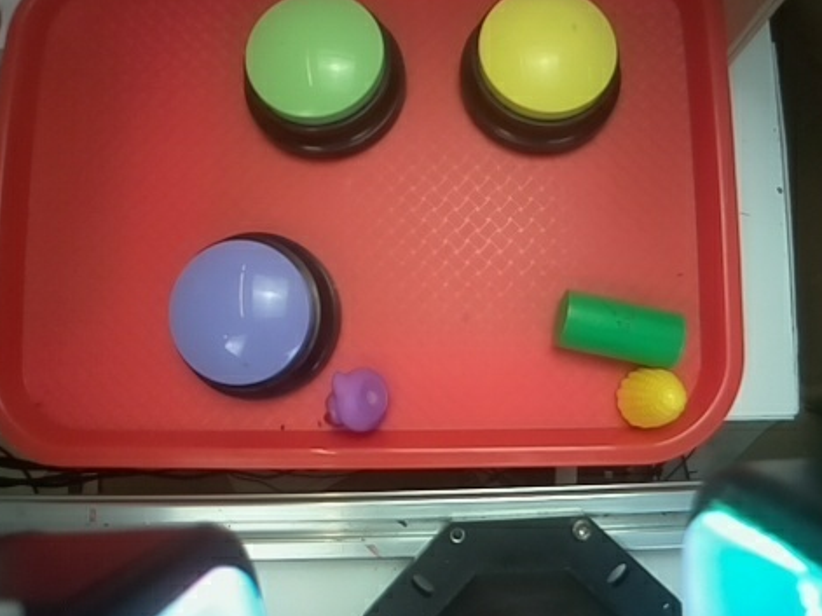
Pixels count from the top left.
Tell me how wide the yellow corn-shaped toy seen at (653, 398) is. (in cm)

I'd estimate 3.5 cm.

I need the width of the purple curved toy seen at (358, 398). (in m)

Roughly 0.031 m.

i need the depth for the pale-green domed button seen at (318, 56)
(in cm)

I'd say 29.5 cm.

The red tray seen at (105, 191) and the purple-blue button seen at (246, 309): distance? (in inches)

About 5.0 in.

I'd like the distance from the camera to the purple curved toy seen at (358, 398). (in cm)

The depth is 29.2 cm.

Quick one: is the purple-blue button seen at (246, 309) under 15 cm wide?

Yes.

